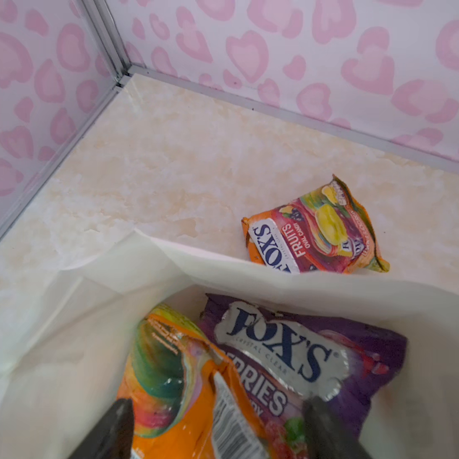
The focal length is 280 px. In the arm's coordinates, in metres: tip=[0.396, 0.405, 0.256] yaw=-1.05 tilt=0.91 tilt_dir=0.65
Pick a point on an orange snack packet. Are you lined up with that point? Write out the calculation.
Orange snack packet: pixel (186, 436)
Going straight down, the gripper lands at: (223, 411)
Gap right in the image ≈ -0.020 m
Gap up in the image ≈ -0.011 m
Image right, in the arm's axes = (cos(yaw), sin(yaw)) = (cos(-1.05), sin(-1.05)) = (0.498, -0.867)
Image up, in the arm's axes = (-sin(yaw), cos(yaw)) = (0.867, 0.498)
Move = gap right × image right + gap up × image up = -0.020 × (0.498, -0.867) + (-0.011) × (0.867, 0.498) = (-0.019, 0.012) m
Goal = tip + move = (0.396, 0.405) + (-0.019, 0.012) = (0.377, 0.417) m
Distance to move = √((-0.019)² + 0.012²) = 0.022 m
Lined up (within 0.02 m)? 0.022 ≥ 0.02, so no
